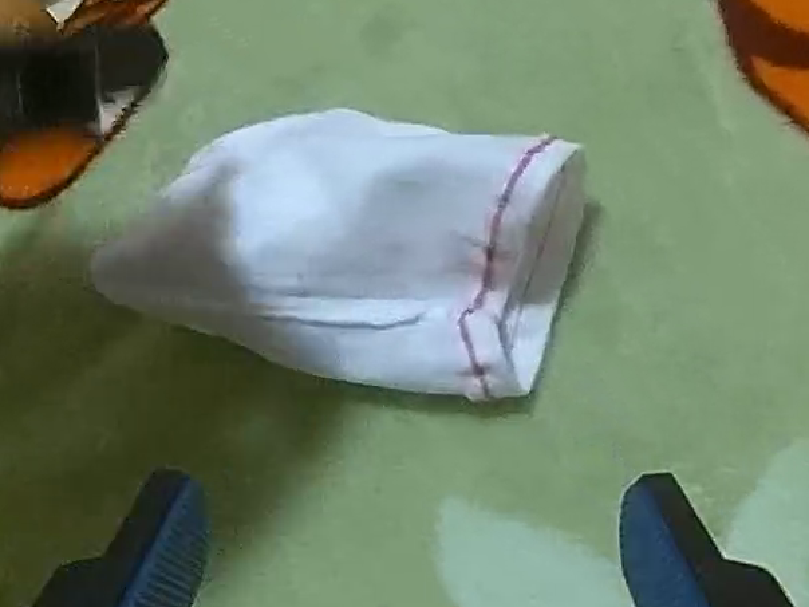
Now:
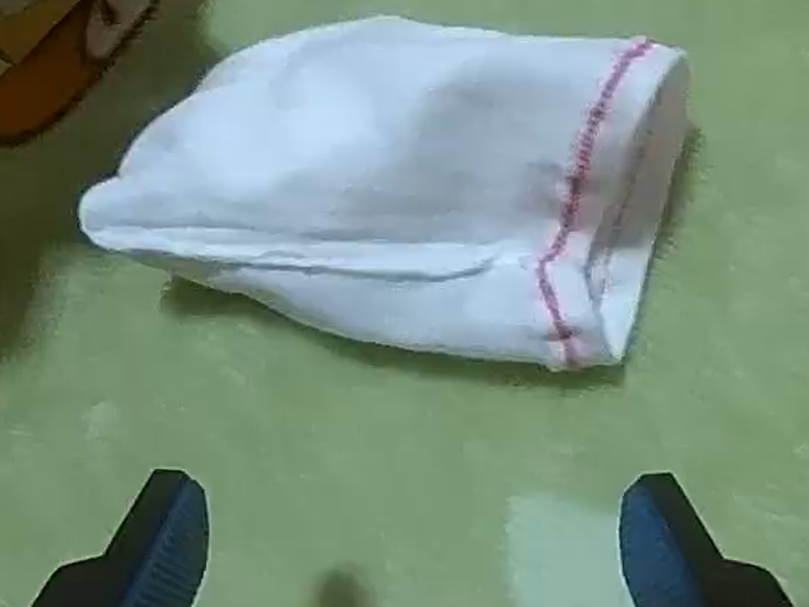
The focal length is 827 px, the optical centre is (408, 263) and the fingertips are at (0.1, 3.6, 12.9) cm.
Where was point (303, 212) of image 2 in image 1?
[273, 273]
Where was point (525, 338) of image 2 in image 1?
[450, 374]
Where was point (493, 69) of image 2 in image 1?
[423, 162]
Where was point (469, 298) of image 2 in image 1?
[406, 342]
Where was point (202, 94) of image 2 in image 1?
[190, 174]
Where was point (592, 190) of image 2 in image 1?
[503, 259]
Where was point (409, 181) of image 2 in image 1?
[357, 250]
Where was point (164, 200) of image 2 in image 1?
[158, 260]
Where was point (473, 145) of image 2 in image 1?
[408, 222]
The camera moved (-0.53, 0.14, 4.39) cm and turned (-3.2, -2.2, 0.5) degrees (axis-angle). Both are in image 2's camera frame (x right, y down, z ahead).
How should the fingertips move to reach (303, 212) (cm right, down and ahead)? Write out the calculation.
In image 1: (273, 273)
Lens distortion: too large to triangulate
Depth ≈ 16.8 cm
Right of the camera = (x - centre x) × depth / focal length = (303 - 408) × 16.8 / 827 = -2.1 cm
Down from the camera = (y - centre y) × depth / focal length = (212 - 263) × 16.8 / 827 = -1.0 cm
From the fingertips = (right, down, depth) - fingertips = (-2.1, -1.0, 16.8) - (0.1, 3.6, 12.9) = (-2.2, -4.6, 3.9) cm
If I closed now, would that point be between the fingertips? no
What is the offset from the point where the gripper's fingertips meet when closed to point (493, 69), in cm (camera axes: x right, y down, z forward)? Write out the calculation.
In image 1: (423, 162)
Lens distortion: too large to triangulate
Depth ≈ 15.7 cm
Right of the camera = (x - centre x) × depth / focal length = (493 - 408) × 15.7 / 827 = 1.6 cm
Down from the camera = (y - centre y) × depth / focal length = (69 - 263) × 15.7 / 827 = -3.7 cm
From the fingertips = (right, down, depth) - fingertips = (1.6, -3.7, 15.7) - (0.1, 3.6, 12.9) = (1.5, -7.3, 2.8) cm
If I closed now, would that point be between the fingertips? no
